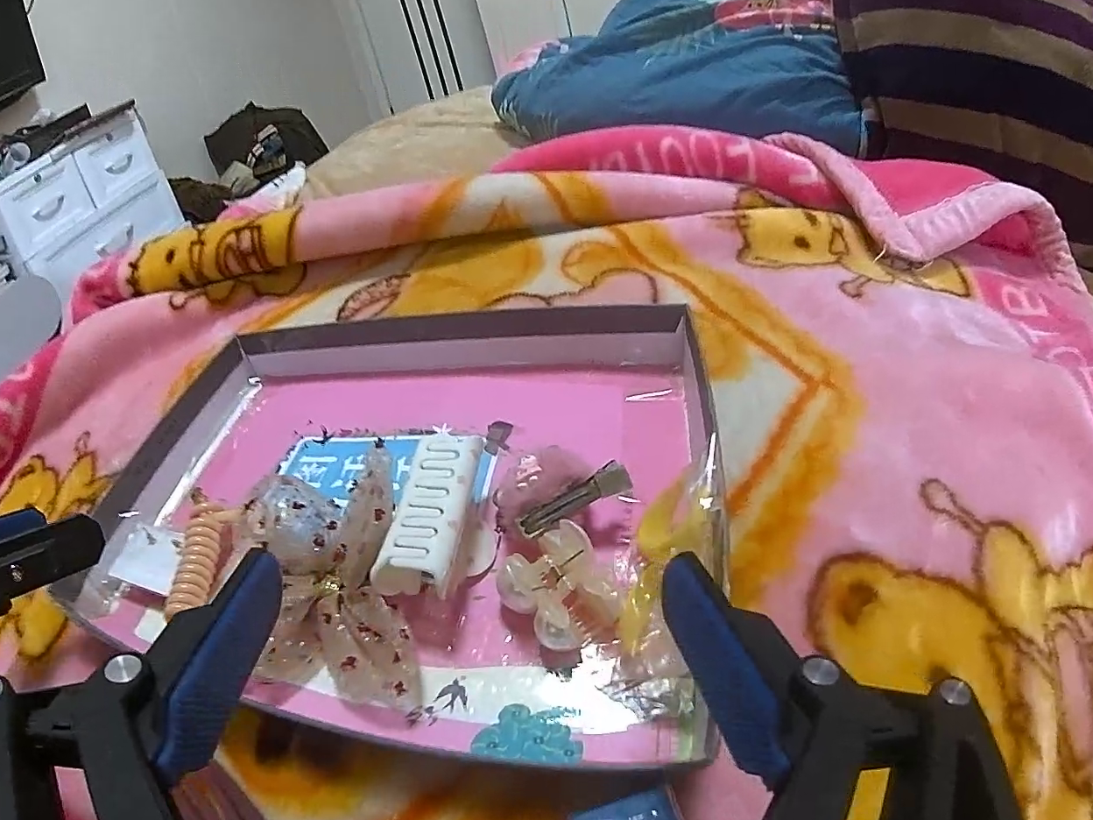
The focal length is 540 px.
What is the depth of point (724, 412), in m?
0.26
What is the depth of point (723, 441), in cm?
24.3
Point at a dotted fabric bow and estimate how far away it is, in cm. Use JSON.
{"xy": [345, 585], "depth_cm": 19.6}
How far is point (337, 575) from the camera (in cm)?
20.1
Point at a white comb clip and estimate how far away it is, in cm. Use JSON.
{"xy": [428, 519], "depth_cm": 19.6}
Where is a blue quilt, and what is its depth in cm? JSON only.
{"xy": [678, 68], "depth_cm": 45.9}
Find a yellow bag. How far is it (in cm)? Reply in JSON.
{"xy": [641, 584], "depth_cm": 17.4}
